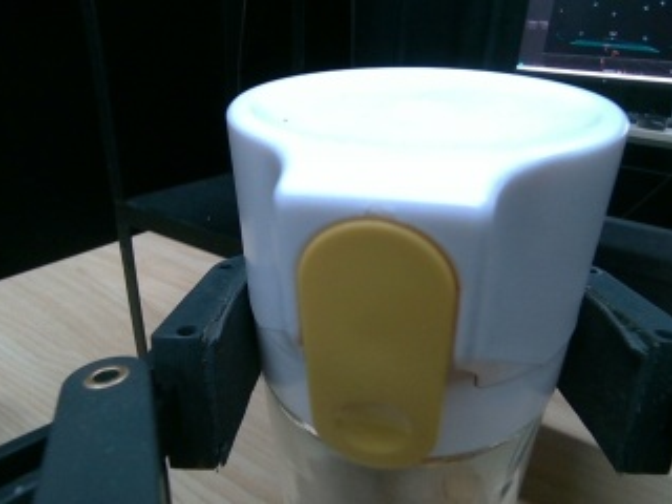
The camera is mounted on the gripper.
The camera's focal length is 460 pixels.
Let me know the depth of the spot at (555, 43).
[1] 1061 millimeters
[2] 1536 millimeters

2

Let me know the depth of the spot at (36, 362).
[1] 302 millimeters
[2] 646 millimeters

1

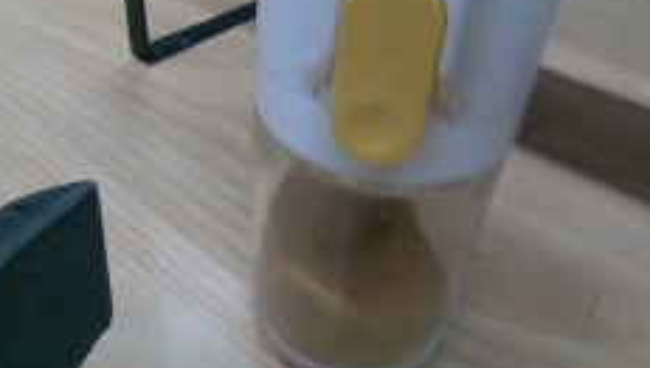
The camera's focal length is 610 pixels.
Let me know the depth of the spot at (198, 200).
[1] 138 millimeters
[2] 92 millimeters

1

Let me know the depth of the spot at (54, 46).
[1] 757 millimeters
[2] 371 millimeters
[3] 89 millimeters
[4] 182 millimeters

4

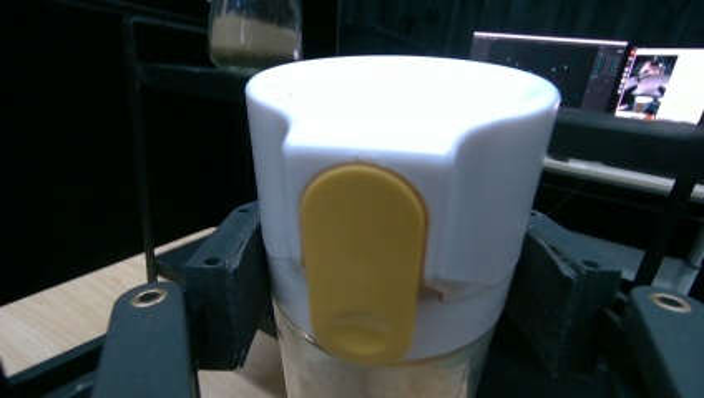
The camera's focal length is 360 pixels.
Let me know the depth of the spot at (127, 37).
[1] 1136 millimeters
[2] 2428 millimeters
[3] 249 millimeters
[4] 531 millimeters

3

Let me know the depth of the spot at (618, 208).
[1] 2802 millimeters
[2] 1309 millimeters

2

